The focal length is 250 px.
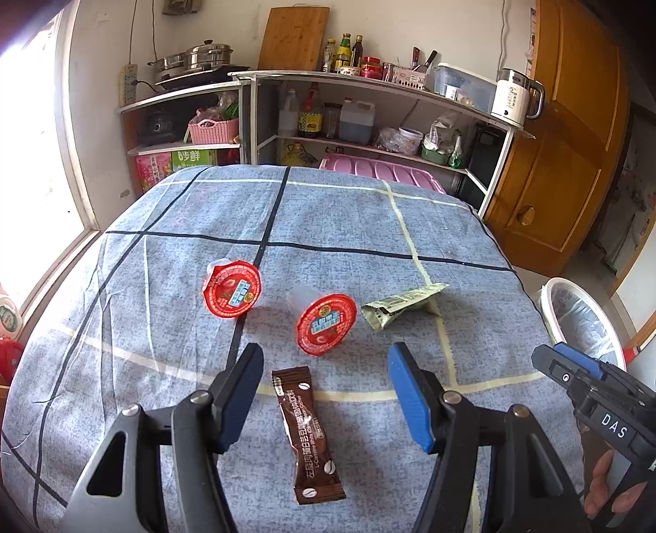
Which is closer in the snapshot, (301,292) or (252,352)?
(252,352)

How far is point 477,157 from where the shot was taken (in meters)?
0.997

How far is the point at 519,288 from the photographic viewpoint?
9.96 inches

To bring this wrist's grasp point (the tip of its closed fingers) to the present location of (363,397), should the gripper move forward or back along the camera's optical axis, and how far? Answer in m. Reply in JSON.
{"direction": "forward", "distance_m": 0.029}

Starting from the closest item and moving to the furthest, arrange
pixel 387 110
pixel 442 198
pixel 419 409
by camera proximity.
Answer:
pixel 419 409 < pixel 442 198 < pixel 387 110

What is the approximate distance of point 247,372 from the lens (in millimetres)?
93

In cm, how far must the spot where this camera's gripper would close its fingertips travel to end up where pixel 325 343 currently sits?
4.6

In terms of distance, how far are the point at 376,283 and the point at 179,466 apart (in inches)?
8.45

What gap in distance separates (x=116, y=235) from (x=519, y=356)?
492mm

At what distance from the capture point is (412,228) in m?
0.319

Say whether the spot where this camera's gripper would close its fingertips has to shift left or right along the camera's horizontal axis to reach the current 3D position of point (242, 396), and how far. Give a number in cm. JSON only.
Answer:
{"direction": "left", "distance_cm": 3.0}

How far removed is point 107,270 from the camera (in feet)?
0.666

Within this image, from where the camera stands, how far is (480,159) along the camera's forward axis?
38.72 inches

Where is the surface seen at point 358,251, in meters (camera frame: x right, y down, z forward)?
(0.037, -0.033, 0.270)

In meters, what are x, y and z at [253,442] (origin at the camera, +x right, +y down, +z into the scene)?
(-0.043, 0.099, 0.128)

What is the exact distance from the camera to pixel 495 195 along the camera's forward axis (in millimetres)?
982

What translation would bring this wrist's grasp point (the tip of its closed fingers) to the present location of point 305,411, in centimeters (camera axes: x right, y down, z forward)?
(-1.1, 4.6, 1.2)

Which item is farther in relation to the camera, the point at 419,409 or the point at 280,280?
the point at 280,280

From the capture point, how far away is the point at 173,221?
280 mm

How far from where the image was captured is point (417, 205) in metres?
0.367

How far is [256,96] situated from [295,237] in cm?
84.0

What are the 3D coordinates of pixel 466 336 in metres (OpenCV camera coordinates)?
(0.128, 0.050, 0.199)

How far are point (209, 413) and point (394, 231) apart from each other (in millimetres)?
292

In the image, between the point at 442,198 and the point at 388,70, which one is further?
the point at 388,70

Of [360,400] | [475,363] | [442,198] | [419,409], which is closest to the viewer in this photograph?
[419,409]

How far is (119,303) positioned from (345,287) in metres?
0.219

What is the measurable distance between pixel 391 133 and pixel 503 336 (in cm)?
112.6
